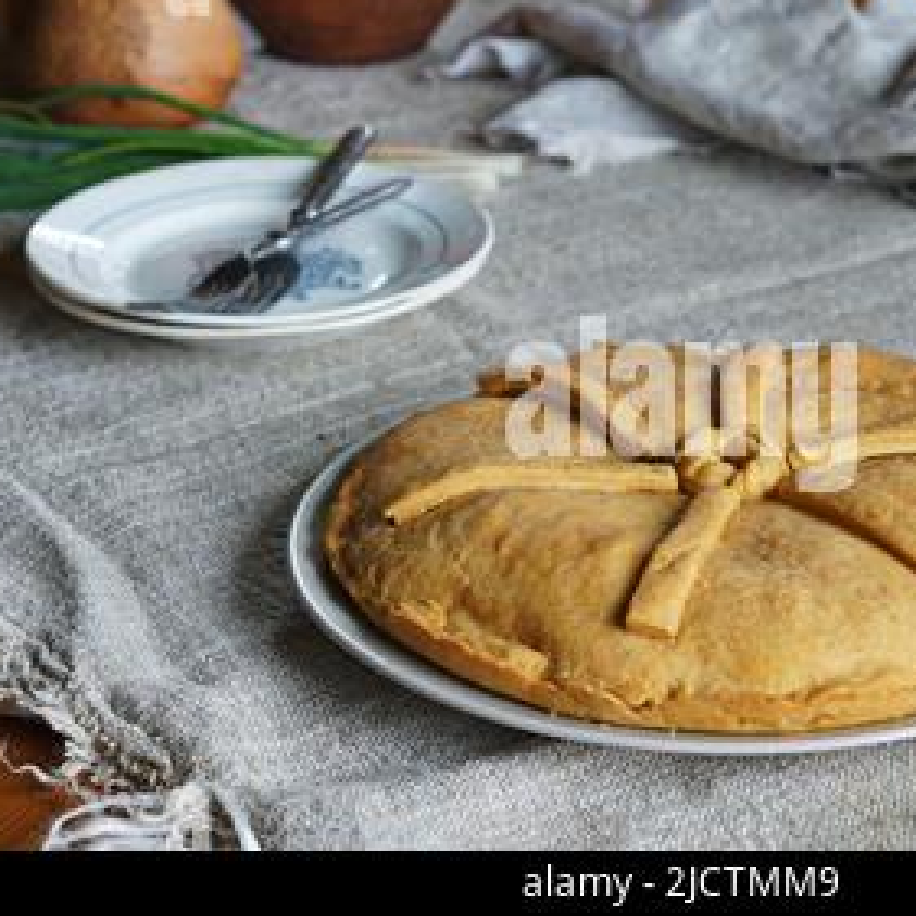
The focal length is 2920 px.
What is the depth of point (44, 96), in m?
1.536
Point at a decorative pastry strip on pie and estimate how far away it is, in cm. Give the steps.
Pixel: (532, 484)
Endpoints: (386, 510), (673, 471)
Size in pixels = √((673 − 386)² + (510 − 471)²) = 290 px
Real size ≈ 10.2 cm
Depth = focal length × real size / size in pixels = 2920 × 10.2 / 290 = 102.7 cm
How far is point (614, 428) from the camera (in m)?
1.062
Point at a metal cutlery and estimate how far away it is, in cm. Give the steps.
Pixel: (285, 255)
Endpoints: (148, 308), (409, 180)
Size in pixels = √((409 − 148)² + (308 − 180)²) = 291 px
Real size ≈ 13.0 cm
Depth = focal length × real size / size in pixels = 2920 × 13.0 / 291 = 130.4 cm
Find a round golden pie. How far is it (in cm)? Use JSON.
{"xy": [738, 546], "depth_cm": 98.7}
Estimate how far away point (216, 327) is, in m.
1.244
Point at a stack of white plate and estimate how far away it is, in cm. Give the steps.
Pixel: (229, 213)
Endpoints: (30, 252), (490, 249)
Size in pixels = √((490 − 30)² + (252 − 249)²) = 460 px
Real size ≈ 21.3 cm
Depth = focal length × real size / size in pixels = 2920 × 21.3 / 460 = 135.2 cm
